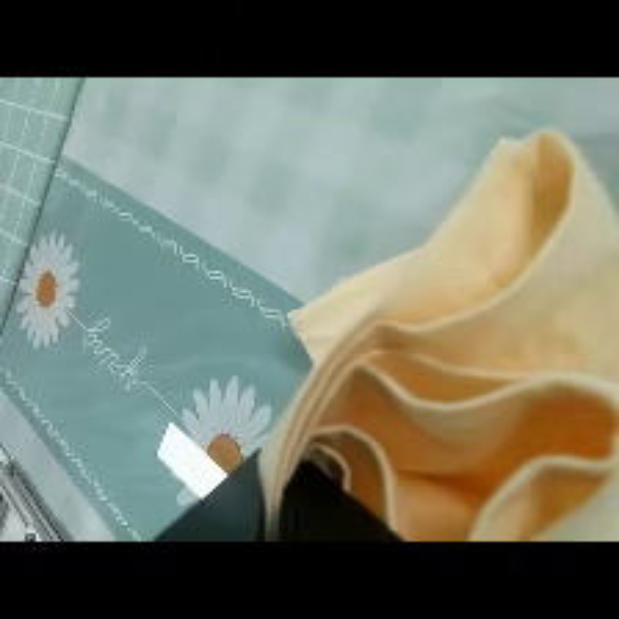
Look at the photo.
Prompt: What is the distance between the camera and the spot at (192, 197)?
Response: around 51.0 cm

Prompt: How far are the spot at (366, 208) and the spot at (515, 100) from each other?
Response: around 10.0 cm

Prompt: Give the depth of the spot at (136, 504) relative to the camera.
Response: around 53.9 cm

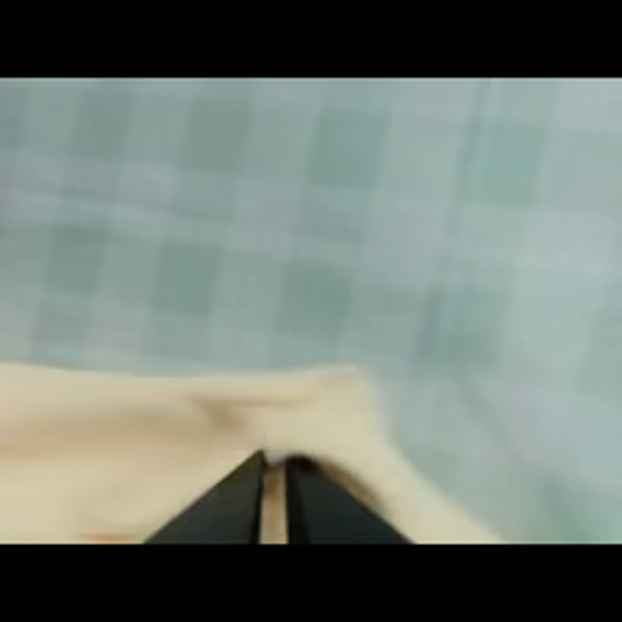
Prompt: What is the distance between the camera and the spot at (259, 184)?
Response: around 34.7 cm

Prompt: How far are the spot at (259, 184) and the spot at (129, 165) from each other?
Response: around 7.9 cm

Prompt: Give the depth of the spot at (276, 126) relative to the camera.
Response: around 34.4 cm

